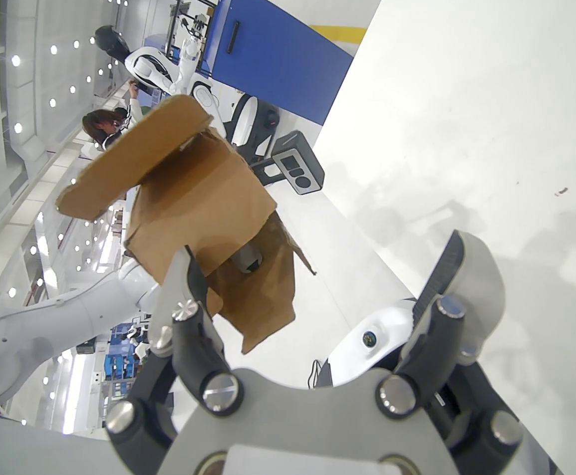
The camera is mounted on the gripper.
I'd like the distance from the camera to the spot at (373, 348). 72.0 cm
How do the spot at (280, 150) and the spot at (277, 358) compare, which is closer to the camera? the spot at (280, 150)
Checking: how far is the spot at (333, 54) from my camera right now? 126.6 cm
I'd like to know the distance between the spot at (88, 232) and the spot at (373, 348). 591.5 cm
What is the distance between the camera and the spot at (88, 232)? 487.6 cm
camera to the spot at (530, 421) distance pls 21.6 cm
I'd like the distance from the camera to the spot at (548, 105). 22.3 cm
